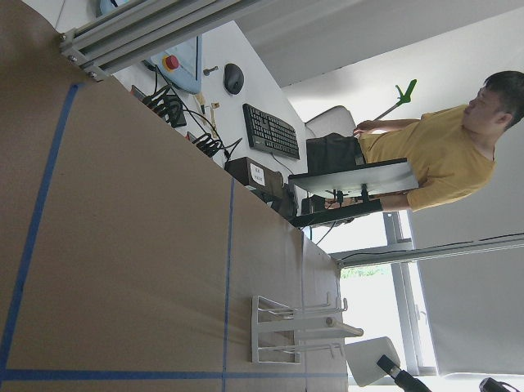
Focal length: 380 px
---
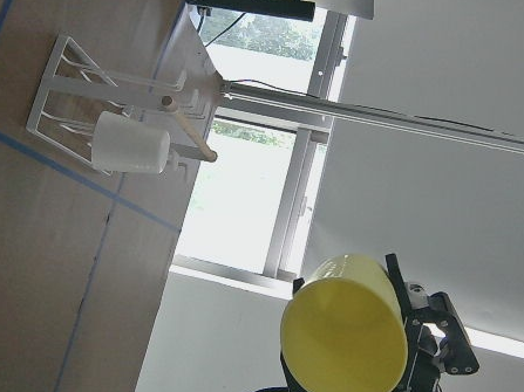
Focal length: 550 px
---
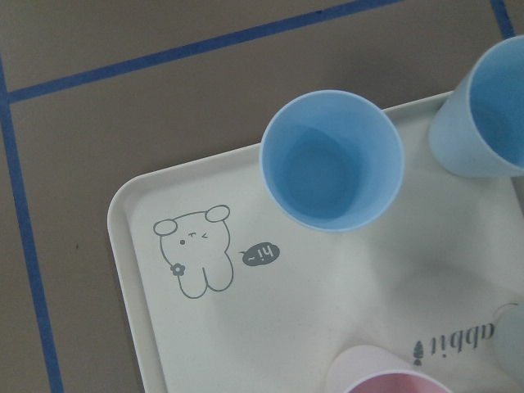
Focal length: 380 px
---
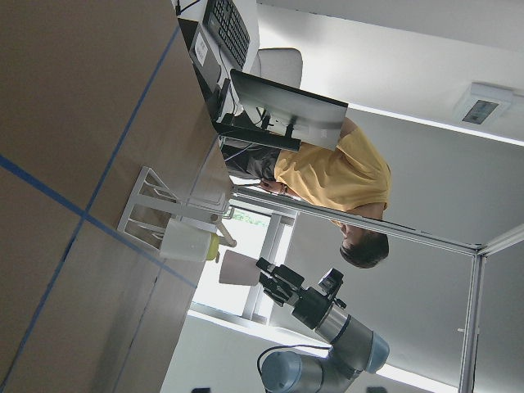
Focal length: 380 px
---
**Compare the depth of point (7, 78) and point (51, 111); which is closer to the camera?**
point (7, 78)

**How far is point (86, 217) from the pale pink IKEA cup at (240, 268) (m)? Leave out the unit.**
0.33

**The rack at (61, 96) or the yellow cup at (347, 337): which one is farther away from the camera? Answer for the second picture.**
rack

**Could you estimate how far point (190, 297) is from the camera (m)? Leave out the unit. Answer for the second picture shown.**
2.49

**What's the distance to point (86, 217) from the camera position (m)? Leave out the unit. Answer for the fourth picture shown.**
0.60

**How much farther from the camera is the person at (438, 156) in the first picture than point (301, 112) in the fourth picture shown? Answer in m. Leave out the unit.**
0.48

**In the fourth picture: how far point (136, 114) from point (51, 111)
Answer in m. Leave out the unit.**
0.20

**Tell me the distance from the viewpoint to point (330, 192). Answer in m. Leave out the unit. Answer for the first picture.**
1.25

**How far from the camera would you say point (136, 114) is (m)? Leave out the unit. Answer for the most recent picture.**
0.66

